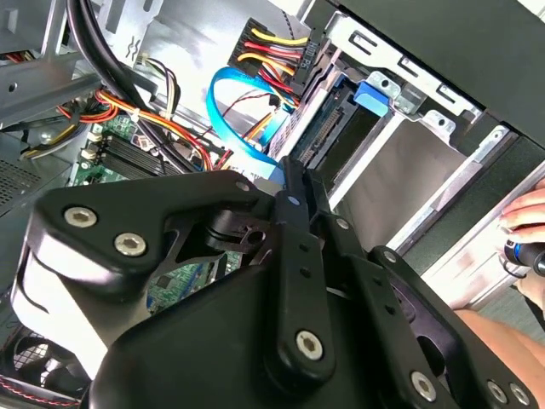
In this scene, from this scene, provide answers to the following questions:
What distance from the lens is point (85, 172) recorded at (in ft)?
1.137

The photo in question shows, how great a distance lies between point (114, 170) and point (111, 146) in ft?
0.085

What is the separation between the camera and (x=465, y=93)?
0.483 feet

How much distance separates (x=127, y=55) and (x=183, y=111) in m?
0.084

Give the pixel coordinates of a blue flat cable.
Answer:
[216, 112]

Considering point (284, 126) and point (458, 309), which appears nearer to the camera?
point (284, 126)

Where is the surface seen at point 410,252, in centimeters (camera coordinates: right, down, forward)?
(7.7, 2.8, 18.7)

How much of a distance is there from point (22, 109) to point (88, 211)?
179mm

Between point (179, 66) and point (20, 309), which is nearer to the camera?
point (20, 309)

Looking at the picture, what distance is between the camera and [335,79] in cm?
17.2

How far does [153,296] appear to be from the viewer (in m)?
0.429

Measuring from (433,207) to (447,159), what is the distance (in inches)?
1.67

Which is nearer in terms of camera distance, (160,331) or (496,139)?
(160,331)

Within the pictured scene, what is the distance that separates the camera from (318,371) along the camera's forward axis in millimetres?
60

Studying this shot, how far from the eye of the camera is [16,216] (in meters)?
0.287

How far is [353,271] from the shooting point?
3.82 inches

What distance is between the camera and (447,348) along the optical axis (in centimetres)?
9.3

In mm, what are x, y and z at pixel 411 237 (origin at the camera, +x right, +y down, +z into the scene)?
(78, 19, 187)
